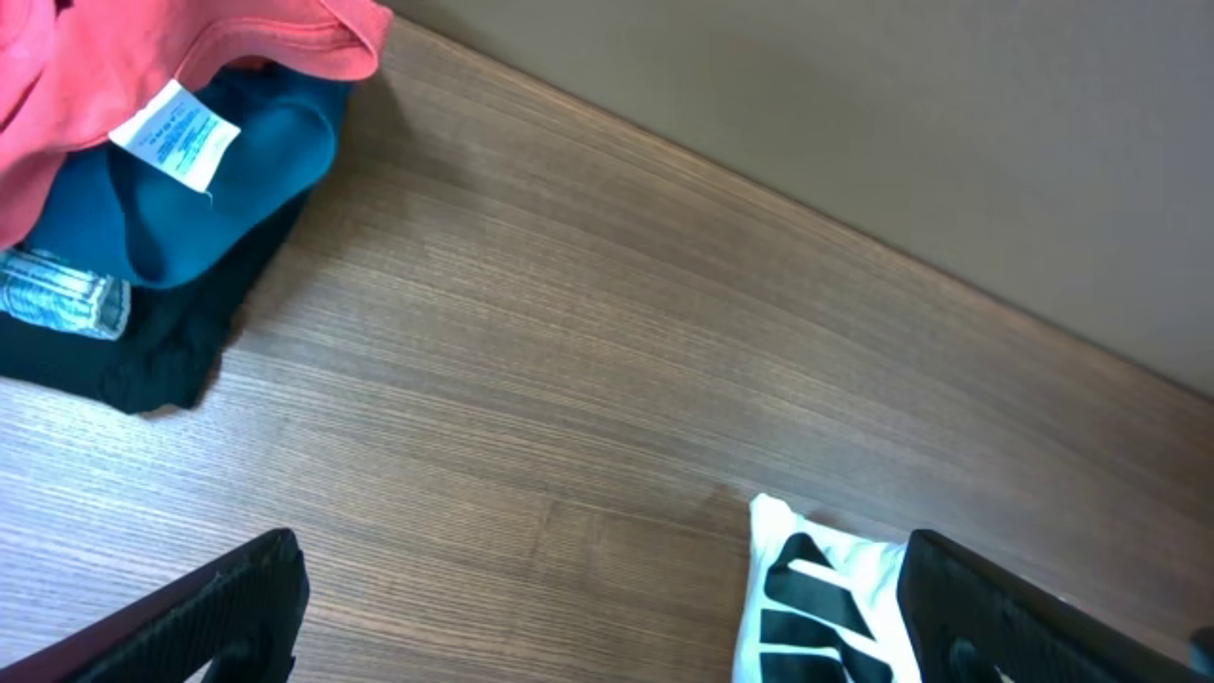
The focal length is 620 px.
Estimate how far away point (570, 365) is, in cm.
41.5
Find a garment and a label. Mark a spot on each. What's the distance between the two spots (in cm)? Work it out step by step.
Garment: pixel (65, 300), depth ≈ 27.6 cm
Label: pixel (179, 135), depth ≈ 25.7 cm
Difference in the image plane ≈ 9.5 cm
Depth difference = 27.6 − 25.7 = 1.9 cm
Distance = √(difference in the image plane² + depth difference²) = √(9.5² + 1.9²) = 9.7 cm
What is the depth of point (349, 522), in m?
0.351
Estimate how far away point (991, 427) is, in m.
0.529
